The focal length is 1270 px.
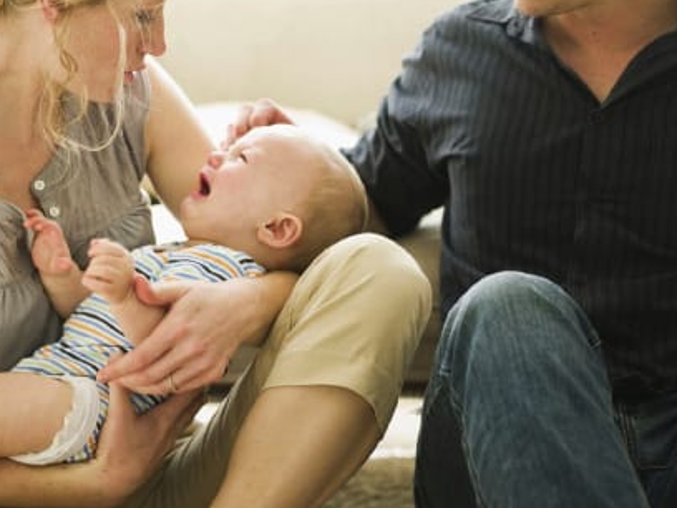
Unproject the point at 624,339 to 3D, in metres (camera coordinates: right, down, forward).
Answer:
(0.37, 0.11, 1.65)

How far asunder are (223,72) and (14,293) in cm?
137

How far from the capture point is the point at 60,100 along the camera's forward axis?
1485mm

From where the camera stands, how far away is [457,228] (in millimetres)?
1741

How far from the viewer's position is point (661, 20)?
1666 mm

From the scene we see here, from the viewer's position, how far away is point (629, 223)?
1653 mm

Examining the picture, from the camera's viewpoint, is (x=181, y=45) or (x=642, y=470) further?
(x=181, y=45)

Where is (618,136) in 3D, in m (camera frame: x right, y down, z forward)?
(0.36, -0.15, 1.64)

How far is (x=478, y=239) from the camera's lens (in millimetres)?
1711

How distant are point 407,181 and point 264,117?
247mm

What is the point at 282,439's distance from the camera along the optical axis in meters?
1.35

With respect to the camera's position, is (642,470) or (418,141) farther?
(418,141)

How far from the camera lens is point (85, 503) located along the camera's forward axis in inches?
54.6

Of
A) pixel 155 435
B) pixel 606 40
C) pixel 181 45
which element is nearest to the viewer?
pixel 155 435

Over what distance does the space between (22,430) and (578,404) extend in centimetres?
58

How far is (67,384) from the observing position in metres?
1.37

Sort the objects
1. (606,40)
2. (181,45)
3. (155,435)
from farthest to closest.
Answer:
1. (181,45)
2. (606,40)
3. (155,435)

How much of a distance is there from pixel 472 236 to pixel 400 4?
3.74 ft

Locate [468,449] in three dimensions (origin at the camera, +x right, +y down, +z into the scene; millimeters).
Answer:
(131, 197, 1296)

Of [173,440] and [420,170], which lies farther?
[420,170]

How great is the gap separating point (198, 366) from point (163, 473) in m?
0.19

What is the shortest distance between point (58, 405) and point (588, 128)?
759mm

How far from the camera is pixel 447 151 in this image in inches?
68.1
